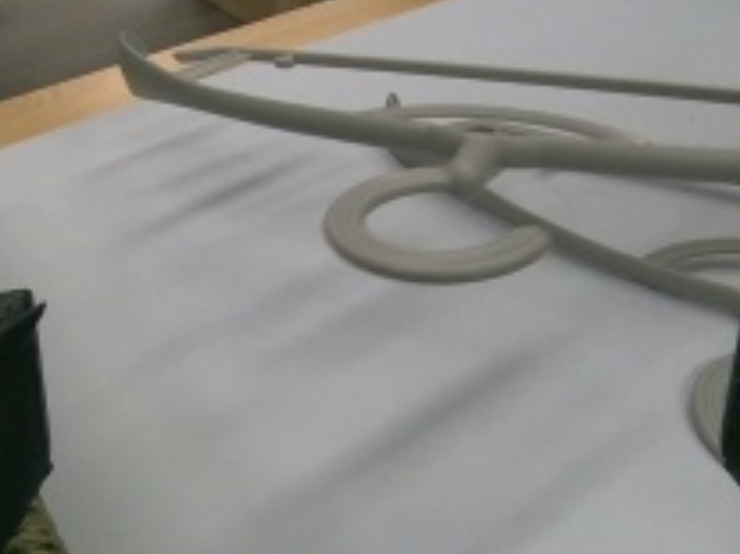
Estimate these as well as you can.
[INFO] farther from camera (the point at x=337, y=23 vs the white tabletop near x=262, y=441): the point at x=337, y=23
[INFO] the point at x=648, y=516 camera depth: 27 cm
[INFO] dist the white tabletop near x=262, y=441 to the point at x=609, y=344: 15 cm
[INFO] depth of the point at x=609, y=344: 33 cm
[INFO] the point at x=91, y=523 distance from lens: 26 cm
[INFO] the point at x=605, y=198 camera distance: 41 cm
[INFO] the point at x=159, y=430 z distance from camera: 28 cm
